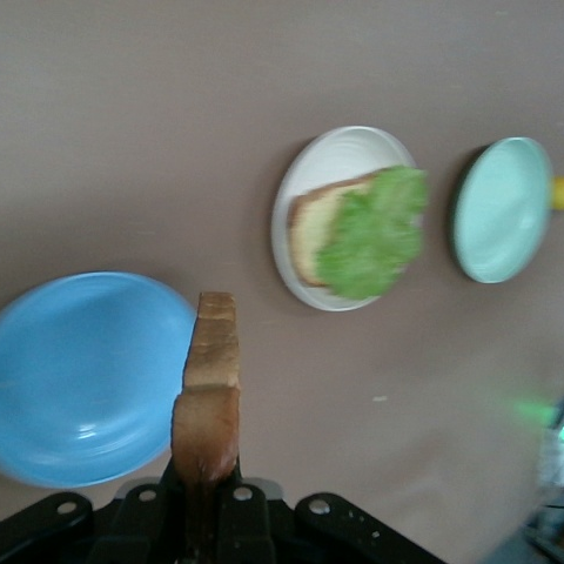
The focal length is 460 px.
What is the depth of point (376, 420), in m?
0.63
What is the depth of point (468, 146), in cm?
59.4
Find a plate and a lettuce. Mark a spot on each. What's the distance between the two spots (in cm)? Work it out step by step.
Plate: at (73, 375), depth ~ 40.4 cm
Lettuce: at (376, 235), depth ~ 49.8 cm
Gap across the image ~ 32.7 cm
Depth gap = 49.8 - 40.4 = 9.4 cm
Distance = sqrt(gap across the image**2 + depth gap**2) = sqrt(32.7**2 + 9.4**2) = 34.0 cm
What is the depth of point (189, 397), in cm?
13.3
